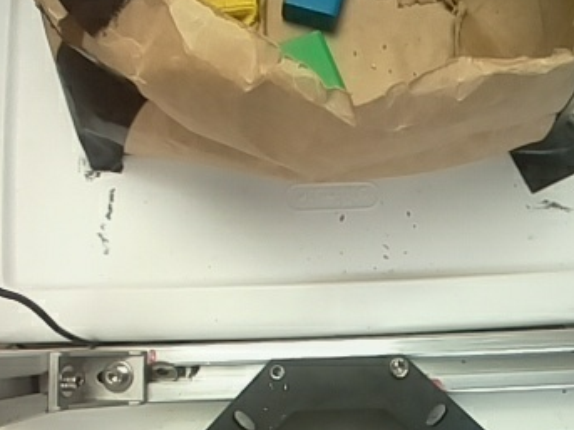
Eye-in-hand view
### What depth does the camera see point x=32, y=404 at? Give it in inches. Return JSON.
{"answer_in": 9.6}

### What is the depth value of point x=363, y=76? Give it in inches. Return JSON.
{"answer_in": 12.3}

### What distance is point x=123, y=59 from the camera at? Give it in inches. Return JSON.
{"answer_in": 8.0}

